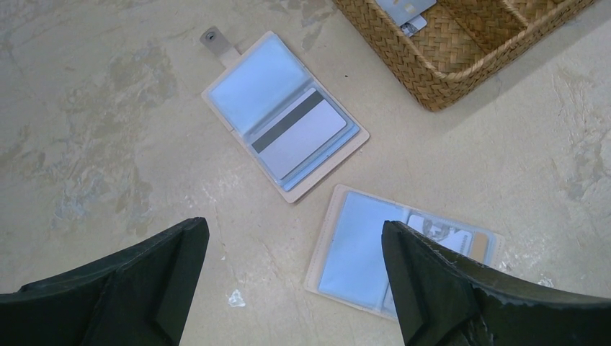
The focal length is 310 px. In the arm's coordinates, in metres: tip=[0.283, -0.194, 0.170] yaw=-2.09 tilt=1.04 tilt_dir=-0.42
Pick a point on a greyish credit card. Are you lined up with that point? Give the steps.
Greyish credit card: pixel (308, 124)
Spot straight below the gripper: (327, 230)
Gap right in the image: about -0.016 m
Gap up in the image: about 0.104 m
Image right, in the arm's axes = (cos(yaw), sin(yaw)) = (cos(-2.09), sin(-2.09)) = (-0.496, -0.868)
Image up, in the arm's axes = (-sin(yaw), cos(yaw)) = (0.868, -0.496)
Move = gap right * image right + gap up * image up = -0.016 * (-0.496, -0.868) + 0.104 * (0.868, -0.496) = (0.098, -0.038) m
Target = tip + move = (0.283, -0.194) + (0.098, -0.038) = (0.381, -0.232) m
Length of the move = sqrt(0.098^2 + (-0.038)^2) = 0.105 m
Lined up (within 0.02 m)? 0.105 >= 0.02, so no
